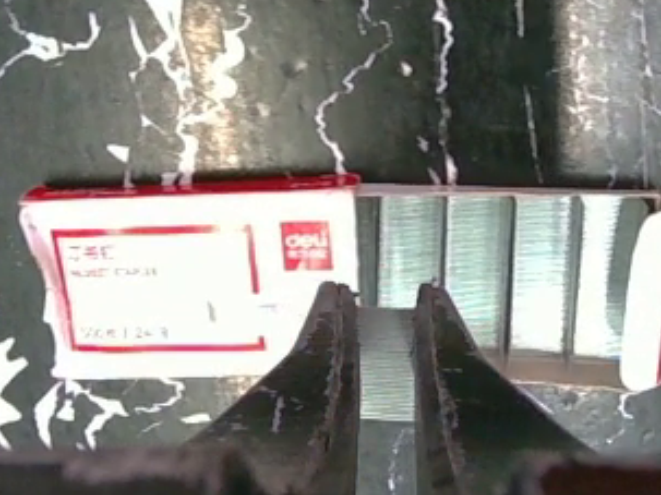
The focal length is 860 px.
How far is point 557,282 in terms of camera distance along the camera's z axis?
16.8 centimetres

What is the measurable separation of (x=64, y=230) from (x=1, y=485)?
14.7 centimetres

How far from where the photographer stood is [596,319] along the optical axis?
167mm

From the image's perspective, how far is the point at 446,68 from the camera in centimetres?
16.3

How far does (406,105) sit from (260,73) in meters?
0.03

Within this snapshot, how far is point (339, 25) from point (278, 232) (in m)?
0.04

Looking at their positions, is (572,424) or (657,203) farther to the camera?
(572,424)

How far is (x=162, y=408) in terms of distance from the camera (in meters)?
0.20

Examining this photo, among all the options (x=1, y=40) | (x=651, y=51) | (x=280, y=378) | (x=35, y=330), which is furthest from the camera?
(x=35, y=330)

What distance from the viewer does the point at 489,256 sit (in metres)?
0.17

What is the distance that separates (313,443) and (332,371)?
23mm

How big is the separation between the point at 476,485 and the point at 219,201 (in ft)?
0.36

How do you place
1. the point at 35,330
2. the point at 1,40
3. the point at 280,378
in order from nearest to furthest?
the point at 280,378
the point at 1,40
the point at 35,330

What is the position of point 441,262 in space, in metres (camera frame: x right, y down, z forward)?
(0.023, 0.003, 0.171)

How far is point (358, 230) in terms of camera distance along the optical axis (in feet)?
0.55

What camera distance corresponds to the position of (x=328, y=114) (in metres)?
0.17

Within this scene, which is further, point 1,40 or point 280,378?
point 1,40

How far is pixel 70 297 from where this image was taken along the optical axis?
18.1 cm

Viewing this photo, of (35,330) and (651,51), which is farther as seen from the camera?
(35,330)

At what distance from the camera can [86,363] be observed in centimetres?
18.5

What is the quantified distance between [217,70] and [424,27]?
1.66 inches

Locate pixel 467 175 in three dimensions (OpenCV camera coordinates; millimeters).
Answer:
(28, -14, 169)

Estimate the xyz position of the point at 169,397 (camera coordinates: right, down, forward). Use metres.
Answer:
(-0.036, 0.033, 0.197)
